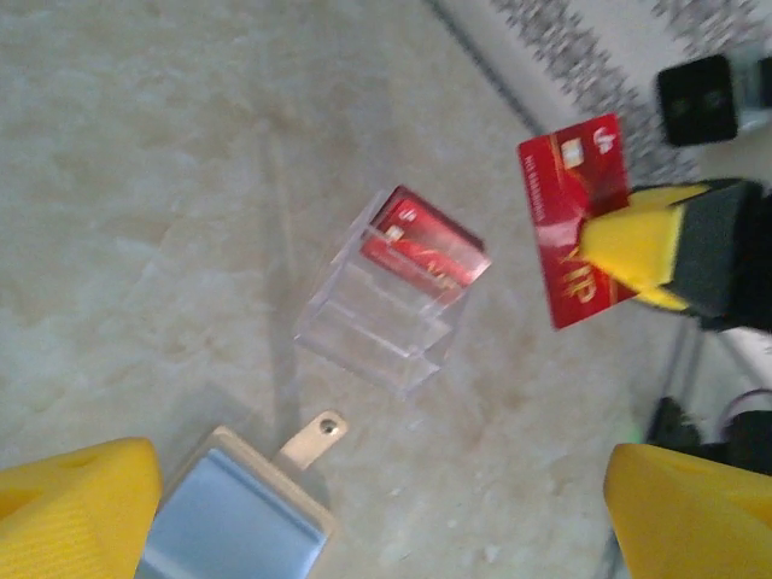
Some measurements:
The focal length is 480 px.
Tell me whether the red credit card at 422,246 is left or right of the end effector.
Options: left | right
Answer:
right
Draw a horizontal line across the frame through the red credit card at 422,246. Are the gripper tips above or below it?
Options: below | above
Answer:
below
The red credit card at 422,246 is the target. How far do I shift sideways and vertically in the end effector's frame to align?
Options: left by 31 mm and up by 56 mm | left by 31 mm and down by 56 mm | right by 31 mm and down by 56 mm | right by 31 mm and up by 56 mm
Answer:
right by 31 mm and down by 56 mm
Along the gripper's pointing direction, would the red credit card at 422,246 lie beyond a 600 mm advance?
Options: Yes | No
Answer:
No
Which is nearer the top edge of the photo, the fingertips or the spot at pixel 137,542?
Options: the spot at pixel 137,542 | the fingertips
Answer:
the fingertips
